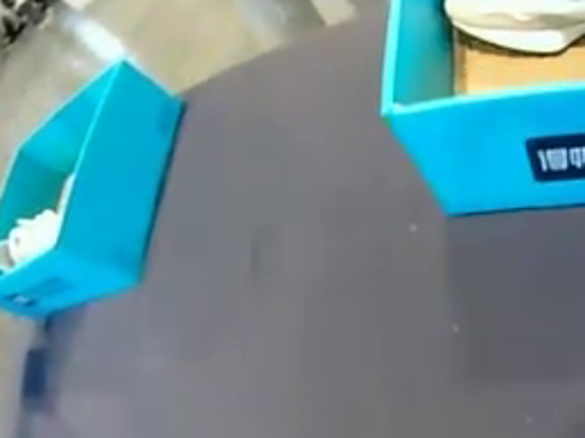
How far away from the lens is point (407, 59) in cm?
33.5

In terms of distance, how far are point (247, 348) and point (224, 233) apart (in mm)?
146

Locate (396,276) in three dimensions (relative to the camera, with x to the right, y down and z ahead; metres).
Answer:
(0.088, 0.049, 0.395)

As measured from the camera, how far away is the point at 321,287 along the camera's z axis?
0.435 m

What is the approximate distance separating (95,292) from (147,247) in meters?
0.106

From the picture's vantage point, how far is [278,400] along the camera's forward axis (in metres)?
0.409

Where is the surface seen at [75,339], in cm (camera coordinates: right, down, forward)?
(-34.3, 15.8, 66.7)

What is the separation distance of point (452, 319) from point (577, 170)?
15.1cm

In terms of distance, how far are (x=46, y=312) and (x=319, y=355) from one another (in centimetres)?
58.1

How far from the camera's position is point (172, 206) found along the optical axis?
2.081ft

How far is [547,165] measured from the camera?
297 millimetres

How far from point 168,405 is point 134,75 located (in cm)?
46.1

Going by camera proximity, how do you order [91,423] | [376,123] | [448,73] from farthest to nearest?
[91,423] → [376,123] → [448,73]

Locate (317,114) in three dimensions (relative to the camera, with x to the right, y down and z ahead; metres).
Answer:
(0.024, -0.123, 0.549)

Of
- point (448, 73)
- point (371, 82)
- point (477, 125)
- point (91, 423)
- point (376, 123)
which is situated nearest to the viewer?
point (477, 125)

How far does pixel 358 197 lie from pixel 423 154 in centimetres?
14.3

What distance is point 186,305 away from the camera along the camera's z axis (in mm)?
535

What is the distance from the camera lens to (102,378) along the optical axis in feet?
1.928

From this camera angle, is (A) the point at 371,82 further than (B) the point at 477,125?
Yes

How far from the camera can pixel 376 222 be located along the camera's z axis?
1.420 ft

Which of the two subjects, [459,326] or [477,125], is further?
[459,326]

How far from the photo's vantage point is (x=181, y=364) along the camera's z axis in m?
0.502
